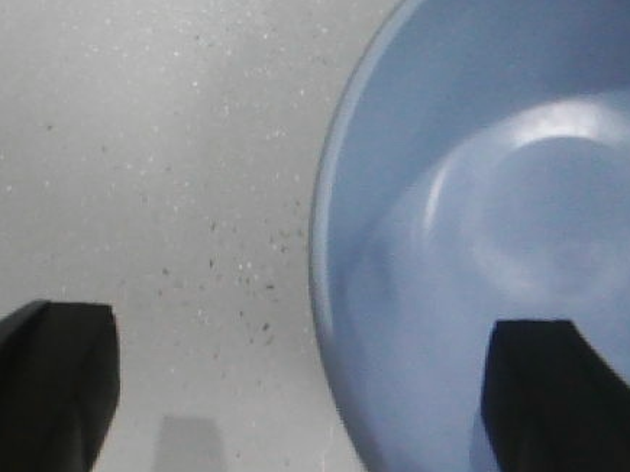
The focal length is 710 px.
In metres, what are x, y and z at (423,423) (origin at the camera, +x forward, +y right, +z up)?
(0.149, 0.022, -0.039)

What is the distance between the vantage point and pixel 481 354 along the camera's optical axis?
0.596 feet

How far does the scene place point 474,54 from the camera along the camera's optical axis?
0.160 m

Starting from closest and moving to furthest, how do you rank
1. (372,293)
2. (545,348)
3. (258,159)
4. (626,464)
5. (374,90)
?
(626,464)
(545,348)
(374,90)
(372,293)
(258,159)

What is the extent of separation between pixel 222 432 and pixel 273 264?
44 mm

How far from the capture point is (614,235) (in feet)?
0.613

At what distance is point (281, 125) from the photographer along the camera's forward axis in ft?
0.604

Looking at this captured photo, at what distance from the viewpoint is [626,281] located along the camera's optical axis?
187 mm

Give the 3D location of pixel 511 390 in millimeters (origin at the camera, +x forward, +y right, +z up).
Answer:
(99, 27, -21)

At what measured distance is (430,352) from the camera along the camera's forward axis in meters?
0.172

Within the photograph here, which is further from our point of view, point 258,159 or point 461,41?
point 258,159

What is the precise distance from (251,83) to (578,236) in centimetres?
9.4

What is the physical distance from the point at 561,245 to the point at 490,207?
21 mm

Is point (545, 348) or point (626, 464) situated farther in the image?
point (545, 348)

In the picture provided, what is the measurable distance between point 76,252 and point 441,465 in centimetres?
10.2

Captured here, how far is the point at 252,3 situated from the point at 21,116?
6.6cm

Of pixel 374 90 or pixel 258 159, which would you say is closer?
pixel 374 90

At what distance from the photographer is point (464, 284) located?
0.185 m

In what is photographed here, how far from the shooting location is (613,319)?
18.6cm

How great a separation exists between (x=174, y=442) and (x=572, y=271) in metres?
0.111

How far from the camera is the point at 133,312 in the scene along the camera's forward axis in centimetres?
18.1

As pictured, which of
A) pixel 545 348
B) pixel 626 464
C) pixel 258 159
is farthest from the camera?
pixel 258 159

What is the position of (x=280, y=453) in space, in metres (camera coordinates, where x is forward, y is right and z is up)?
(0.183, -0.009, -0.055)
